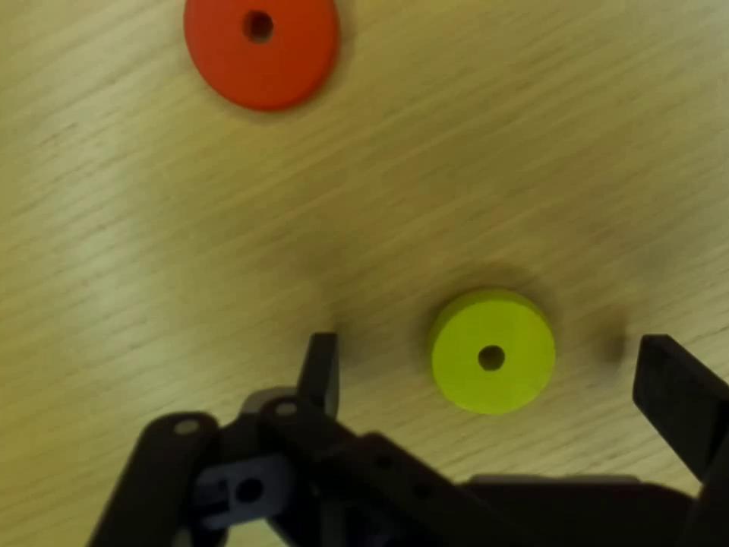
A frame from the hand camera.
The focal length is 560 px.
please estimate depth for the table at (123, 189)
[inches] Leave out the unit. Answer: 6.1
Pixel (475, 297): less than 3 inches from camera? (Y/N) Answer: N
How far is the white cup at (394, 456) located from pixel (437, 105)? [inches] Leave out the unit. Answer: Not in this picture
